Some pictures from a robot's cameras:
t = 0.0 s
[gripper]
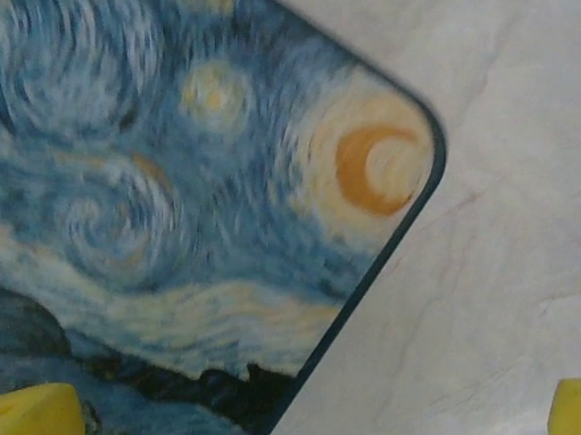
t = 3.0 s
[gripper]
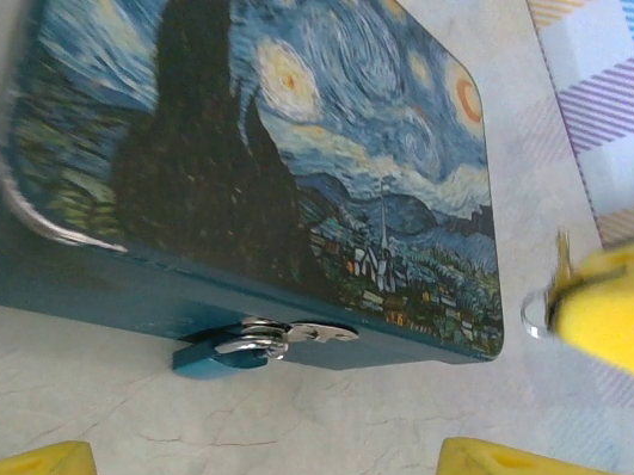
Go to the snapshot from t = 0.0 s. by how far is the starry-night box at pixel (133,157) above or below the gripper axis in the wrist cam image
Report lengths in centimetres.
About 3.5 cm up.

